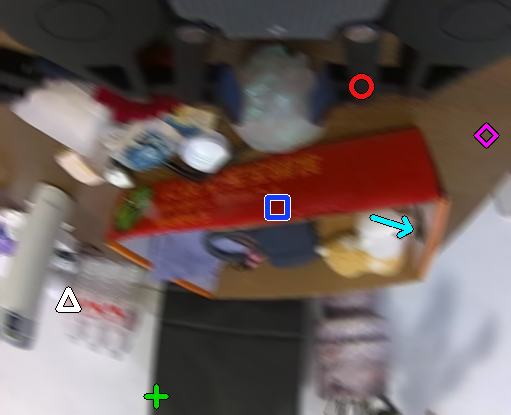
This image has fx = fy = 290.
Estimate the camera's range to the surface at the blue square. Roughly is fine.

approx. 21 cm

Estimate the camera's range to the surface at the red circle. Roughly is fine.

approx. 8 cm

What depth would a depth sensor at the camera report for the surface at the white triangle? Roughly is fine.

approx. 56 cm

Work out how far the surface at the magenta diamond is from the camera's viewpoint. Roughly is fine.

approx. 19 cm

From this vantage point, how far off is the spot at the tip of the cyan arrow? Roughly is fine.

approx. 27 cm

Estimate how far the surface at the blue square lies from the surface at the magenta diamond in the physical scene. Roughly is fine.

approx. 20 cm

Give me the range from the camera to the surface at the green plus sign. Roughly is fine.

approx. 39 cm

